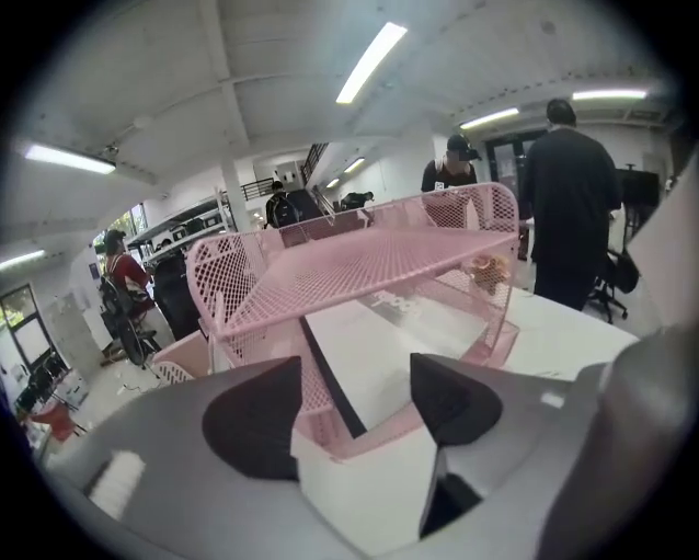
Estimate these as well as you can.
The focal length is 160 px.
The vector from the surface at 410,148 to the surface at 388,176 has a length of 1.0 m.
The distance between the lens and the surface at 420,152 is 2.8 m.
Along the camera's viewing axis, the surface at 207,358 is 0.5 m out.
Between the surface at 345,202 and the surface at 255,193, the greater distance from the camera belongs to the surface at 255,193.
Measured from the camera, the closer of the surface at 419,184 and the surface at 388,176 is the surface at 419,184.
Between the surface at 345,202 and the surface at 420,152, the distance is 2.0 m.
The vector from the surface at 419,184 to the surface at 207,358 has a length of 4.2 m.
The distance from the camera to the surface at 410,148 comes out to 2.9 m.
